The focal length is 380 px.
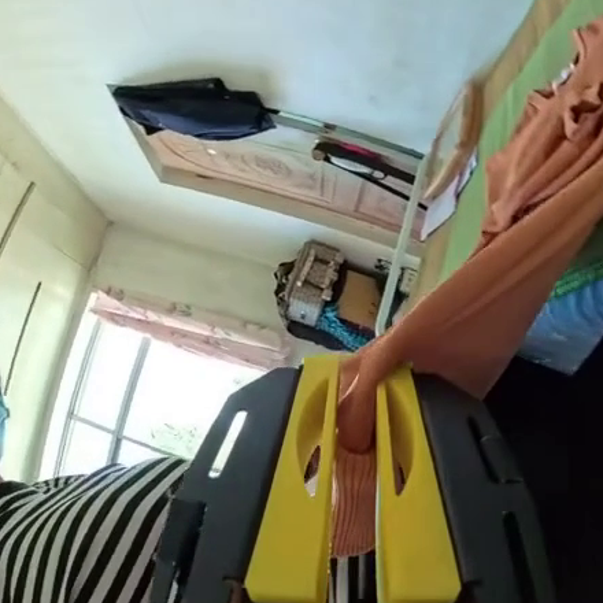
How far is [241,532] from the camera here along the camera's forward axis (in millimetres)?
64

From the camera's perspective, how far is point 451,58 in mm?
1116

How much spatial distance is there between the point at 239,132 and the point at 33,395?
9.976 feet

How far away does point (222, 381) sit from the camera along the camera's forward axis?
345.1cm

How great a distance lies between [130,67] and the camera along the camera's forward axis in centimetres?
158.8

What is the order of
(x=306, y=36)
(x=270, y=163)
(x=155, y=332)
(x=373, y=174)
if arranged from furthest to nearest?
(x=155, y=332) → (x=270, y=163) → (x=373, y=174) → (x=306, y=36)

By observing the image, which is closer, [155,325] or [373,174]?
[373,174]

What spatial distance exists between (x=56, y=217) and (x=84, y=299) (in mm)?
914

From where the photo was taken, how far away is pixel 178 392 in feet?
11.35

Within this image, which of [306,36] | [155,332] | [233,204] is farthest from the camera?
[155,332]

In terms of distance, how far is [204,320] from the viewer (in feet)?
10.95

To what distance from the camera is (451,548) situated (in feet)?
0.18

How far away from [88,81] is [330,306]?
2108mm

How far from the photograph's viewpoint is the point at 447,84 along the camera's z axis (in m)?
1.23

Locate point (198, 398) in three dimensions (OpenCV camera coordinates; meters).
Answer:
(-0.979, 0.866, 3.441)

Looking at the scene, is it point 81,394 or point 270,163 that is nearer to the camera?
point 270,163

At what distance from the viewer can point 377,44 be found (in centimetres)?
117.9

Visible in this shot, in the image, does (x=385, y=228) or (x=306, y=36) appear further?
(x=385, y=228)

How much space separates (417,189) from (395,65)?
480 mm

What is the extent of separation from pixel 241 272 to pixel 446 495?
11.404 ft

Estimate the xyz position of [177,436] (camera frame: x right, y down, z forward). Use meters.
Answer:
(-1.201, 1.225, 3.391)

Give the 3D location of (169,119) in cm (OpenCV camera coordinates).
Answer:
(-62.5, -85.3, 167.6)

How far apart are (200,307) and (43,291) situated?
1402mm
